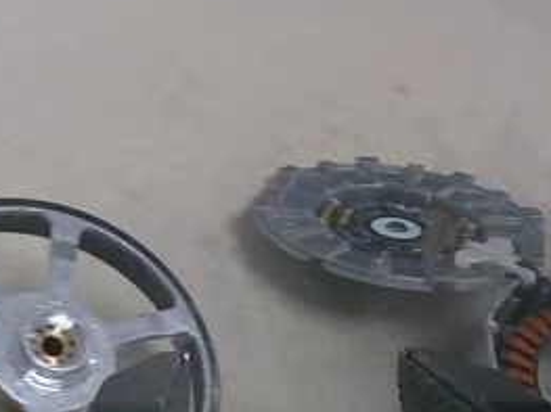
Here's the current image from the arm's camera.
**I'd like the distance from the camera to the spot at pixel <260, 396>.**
208 millimetres

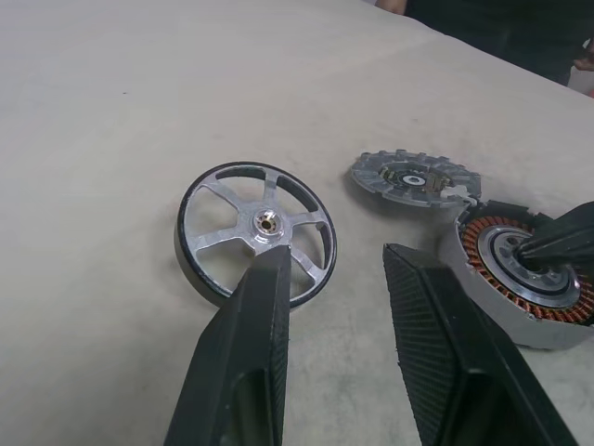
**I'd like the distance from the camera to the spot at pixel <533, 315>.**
184 millimetres

